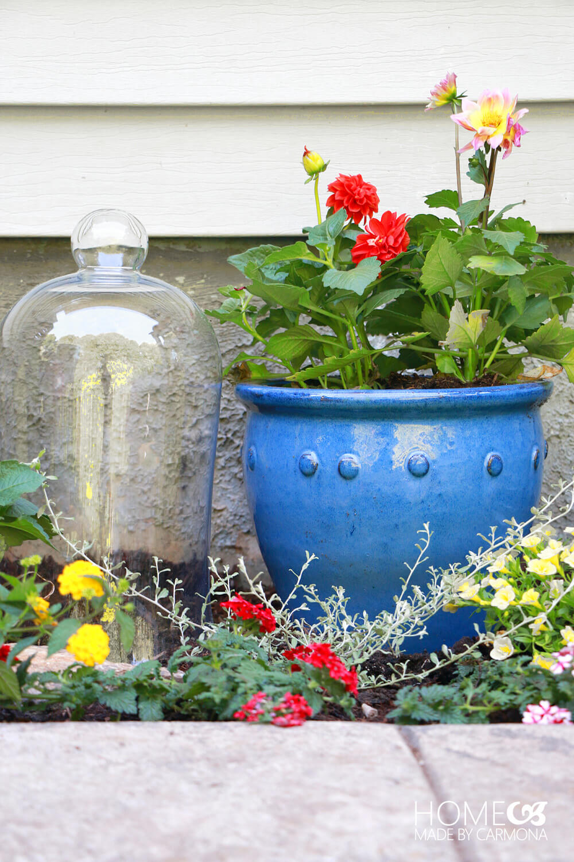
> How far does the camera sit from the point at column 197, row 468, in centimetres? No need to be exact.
Roughly 143 centimetres.
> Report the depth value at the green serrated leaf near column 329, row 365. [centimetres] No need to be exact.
Roughly 127 centimetres.
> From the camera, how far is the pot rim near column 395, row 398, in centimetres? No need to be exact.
Roughly 123 centimetres.
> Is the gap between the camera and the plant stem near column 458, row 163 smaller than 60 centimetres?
No.
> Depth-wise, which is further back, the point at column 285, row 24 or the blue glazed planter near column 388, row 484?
The point at column 285, row 24.
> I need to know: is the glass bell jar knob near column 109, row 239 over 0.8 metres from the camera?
Yes.
